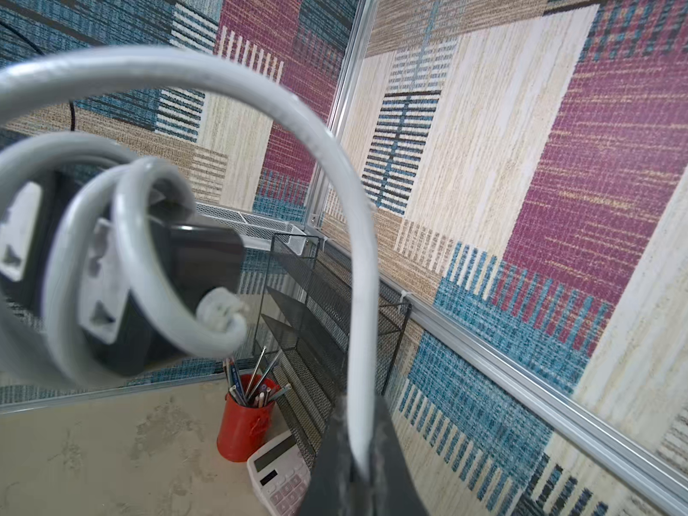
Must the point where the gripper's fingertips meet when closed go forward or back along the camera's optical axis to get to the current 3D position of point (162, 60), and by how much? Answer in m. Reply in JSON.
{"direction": "back", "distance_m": 0.030}

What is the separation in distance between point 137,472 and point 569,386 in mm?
662

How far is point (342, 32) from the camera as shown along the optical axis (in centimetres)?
68.9

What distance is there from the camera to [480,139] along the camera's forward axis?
435 mm

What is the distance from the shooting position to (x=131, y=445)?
0.54 meters

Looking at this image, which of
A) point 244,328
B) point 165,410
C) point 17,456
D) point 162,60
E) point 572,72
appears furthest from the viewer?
point 165,410

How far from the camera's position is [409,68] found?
1.857 feet

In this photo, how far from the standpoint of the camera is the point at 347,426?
0.263ft

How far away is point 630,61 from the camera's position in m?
0.30

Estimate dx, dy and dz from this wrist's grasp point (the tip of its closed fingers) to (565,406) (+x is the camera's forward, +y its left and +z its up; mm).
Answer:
(215, -240, -103)

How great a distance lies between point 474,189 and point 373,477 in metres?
0.44

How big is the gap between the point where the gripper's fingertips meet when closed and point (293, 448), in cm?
58.8

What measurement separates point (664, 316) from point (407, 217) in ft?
1.19

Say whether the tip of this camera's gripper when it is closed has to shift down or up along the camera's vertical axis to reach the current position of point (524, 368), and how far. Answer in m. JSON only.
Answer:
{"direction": "down", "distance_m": 0.086}

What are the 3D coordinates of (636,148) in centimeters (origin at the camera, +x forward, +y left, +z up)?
(29.2, -31.3, 10.9)

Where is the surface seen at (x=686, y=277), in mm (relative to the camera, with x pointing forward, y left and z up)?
(262, -330, -17)

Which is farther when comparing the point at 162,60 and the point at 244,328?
the point at 244,328

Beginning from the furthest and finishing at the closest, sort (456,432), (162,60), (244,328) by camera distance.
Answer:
(456,432) → (244,328) → (162,60)

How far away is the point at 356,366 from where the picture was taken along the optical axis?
7.5 cm

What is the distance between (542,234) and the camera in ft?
1.19

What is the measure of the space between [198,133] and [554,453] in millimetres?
766

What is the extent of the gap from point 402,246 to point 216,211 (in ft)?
1.35

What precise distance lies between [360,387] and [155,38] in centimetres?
67.7

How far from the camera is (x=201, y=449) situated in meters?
0.57

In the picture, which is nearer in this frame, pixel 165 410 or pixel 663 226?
pixel 663 226

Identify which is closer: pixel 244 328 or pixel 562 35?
pixel 244 328

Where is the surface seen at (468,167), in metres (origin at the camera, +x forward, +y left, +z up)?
(0.448, -0.198, 0.134)
